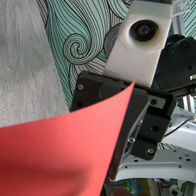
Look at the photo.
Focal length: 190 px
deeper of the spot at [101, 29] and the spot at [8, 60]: The spot at [101, 29]
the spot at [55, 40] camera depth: 28 inches
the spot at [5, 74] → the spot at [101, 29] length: 17 inches
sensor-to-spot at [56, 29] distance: 28 inches
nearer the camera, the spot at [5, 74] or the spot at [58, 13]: The spot at [5, 74]
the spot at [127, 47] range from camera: 7 inches
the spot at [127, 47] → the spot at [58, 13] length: 23 inches
